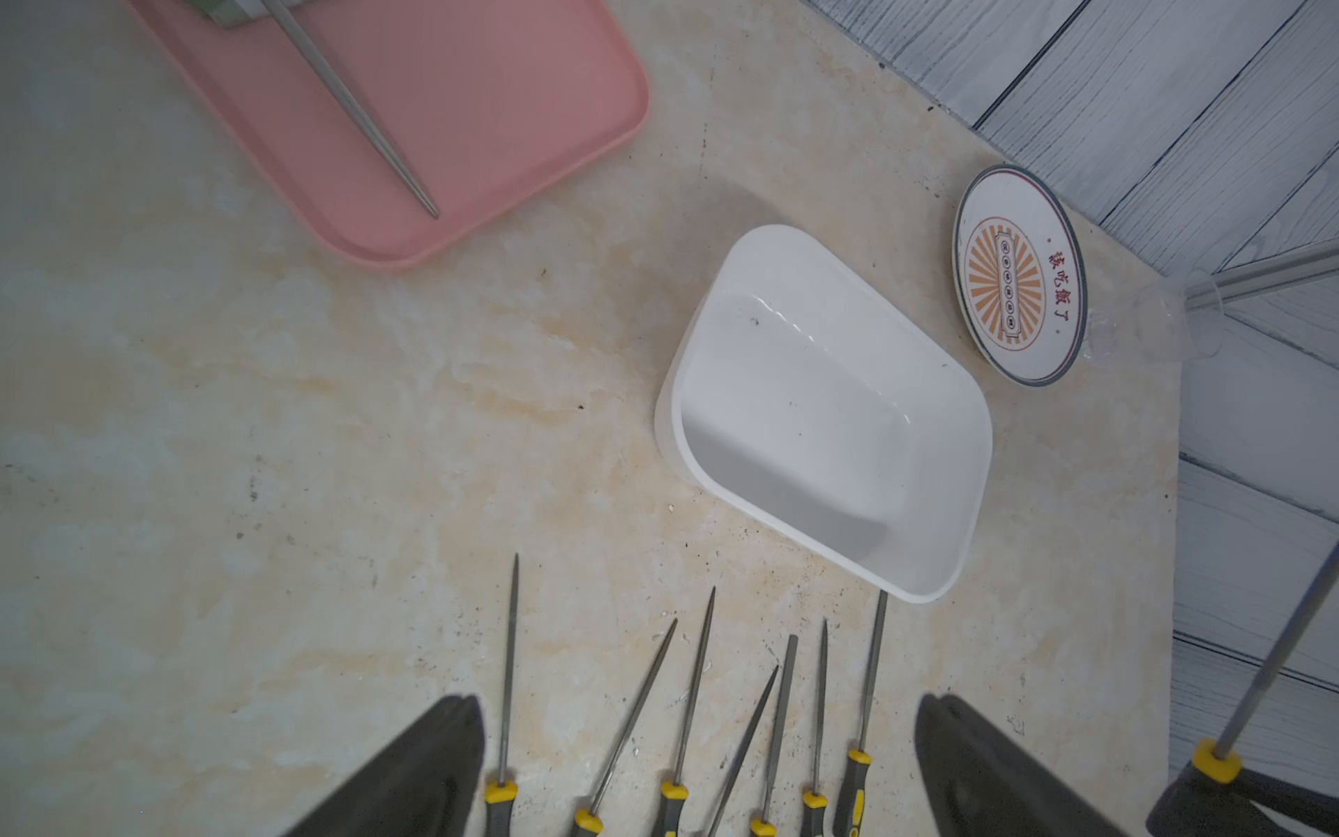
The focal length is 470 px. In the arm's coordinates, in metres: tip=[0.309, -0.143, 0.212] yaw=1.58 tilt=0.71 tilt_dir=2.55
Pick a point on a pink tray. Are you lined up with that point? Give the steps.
Pink tray: at (504, 91)
Where the gripper would land if lowered vertically: (533, 560)
Error right in the picture ≈ -0.025 m
Error up in the picture ≈ 0.260 m
Picture right, in the arm's axes = (cos(yaw), sin(yaw)) = (cos(1.58), sin(1.58)) = (-0.009, 1.000)
Picture up, in the arm's axes = (-sin(yaw), cos(yaw)) = (-1.000, -0.009)
Move = error right × picture right + error up × picture up = -0.025 × (-0.009, 1.000) + 0.260 × (-1.000, -0.009) = (-0.260, -0.027) m
Goal = tip + move = (0.309, -0.143) + (-0.260, -0.027) = (0.049, -0.170) m
Distance to move = √((-0.260)² + (-0.027)²) = 0.261 m
Lined up (within 0.02 m)? 0.261 ≥ 0.02, so no
